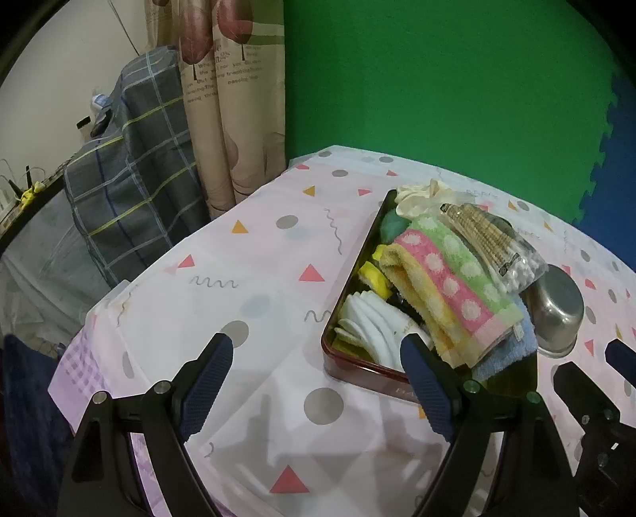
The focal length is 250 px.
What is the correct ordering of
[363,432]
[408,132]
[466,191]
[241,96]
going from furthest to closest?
[408,132], [466,191], [241,96], [363,432]

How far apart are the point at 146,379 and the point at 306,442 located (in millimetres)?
164

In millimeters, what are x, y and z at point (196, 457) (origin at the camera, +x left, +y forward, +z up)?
(96, 136, -151)

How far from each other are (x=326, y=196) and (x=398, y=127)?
0.263 metres

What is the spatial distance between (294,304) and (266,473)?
15.9 cm

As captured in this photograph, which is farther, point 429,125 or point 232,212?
point 429,125

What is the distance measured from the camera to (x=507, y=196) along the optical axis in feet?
1.204

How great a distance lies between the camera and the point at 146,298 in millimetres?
252

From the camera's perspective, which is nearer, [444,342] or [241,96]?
[444,342]

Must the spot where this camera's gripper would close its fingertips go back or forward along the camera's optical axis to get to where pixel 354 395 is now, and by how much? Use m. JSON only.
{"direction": "forward", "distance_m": 0.044}

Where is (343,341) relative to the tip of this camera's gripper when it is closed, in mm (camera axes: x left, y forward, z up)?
(-24, 77, -27)

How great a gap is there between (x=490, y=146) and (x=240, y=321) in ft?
1.743

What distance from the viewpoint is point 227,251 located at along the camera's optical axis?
303 mm

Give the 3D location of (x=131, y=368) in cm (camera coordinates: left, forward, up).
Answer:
(19.4, 18.8, -10.3)

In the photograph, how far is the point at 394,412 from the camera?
16.1cm

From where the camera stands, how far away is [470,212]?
18.0 centimetres

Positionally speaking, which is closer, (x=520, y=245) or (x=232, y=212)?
(x=520, y=245)

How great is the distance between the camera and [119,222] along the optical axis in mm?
482

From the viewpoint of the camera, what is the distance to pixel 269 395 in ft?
0.585

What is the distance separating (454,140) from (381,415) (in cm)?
50.2

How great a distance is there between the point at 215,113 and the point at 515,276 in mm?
506

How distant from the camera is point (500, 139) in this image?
328 millimetres

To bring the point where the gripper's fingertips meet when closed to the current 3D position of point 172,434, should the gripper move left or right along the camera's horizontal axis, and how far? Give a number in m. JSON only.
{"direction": "left", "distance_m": 0.040}

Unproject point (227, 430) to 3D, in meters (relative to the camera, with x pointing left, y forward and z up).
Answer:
(0.071, 0.156, -0.128)

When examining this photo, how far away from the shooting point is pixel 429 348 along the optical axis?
0.171 m

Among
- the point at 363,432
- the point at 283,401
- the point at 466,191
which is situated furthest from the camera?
the point at 466,191

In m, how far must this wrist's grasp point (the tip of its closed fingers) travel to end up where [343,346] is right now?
0.084
